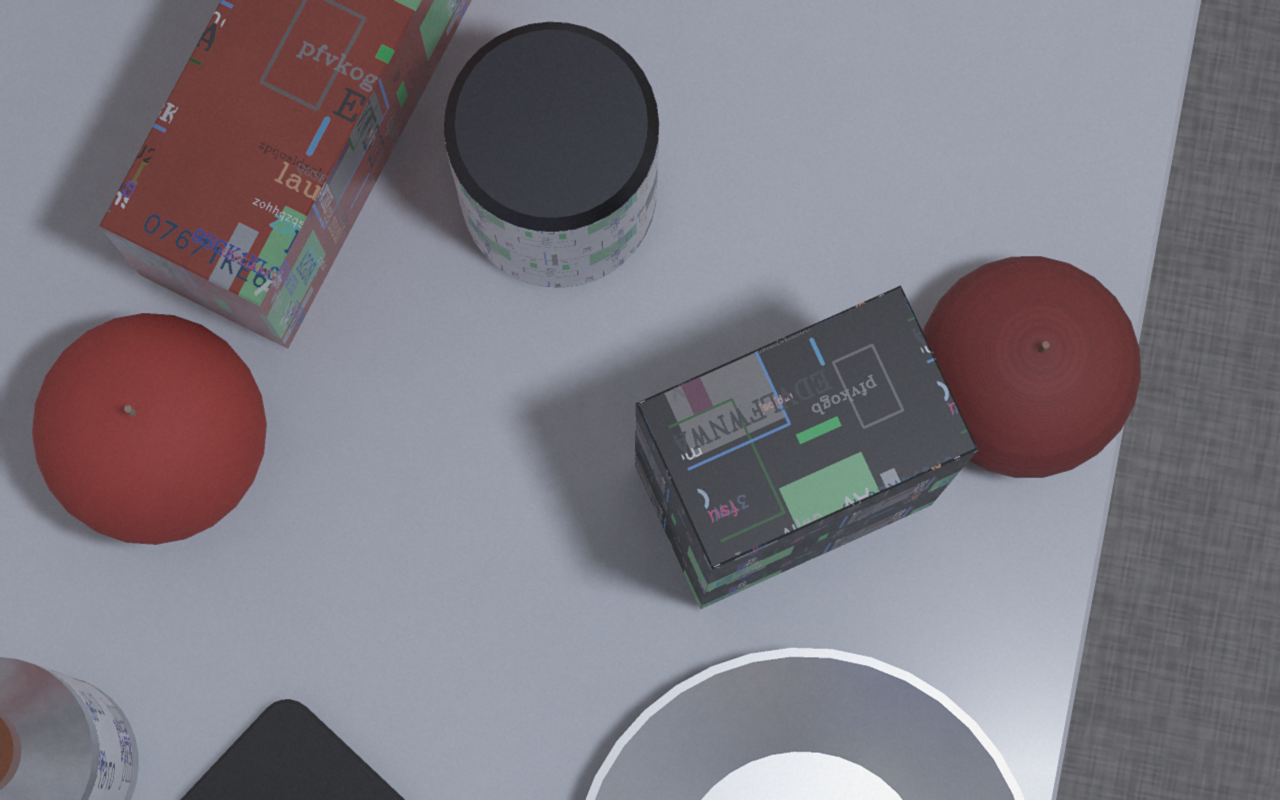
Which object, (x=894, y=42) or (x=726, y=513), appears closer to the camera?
(x=726, y=513)

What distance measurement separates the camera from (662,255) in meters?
1.146

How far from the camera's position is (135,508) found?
106.6cm

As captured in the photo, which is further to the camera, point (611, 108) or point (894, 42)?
point (894, 42)

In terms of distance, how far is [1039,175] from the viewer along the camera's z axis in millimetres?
1151

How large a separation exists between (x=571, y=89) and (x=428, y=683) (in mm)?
232

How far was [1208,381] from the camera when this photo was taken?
71.31 inches

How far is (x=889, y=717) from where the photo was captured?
110.5 centimetres

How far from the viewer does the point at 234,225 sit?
105.5 centimetres

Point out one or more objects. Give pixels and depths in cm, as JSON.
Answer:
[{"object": "can", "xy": [554, 152], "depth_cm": 103.9}]

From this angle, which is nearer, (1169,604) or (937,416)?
(937,416)

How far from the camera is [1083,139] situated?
3.784 feet

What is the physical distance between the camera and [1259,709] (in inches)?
70.16

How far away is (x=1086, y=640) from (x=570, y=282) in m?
0.740

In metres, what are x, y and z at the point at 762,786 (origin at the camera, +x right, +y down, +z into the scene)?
(0.045, 0.141, 1.112)

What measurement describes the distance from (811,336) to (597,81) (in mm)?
128

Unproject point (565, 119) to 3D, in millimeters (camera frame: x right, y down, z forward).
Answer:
(-25, -96, 1041)

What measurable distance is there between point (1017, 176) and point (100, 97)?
349 mm
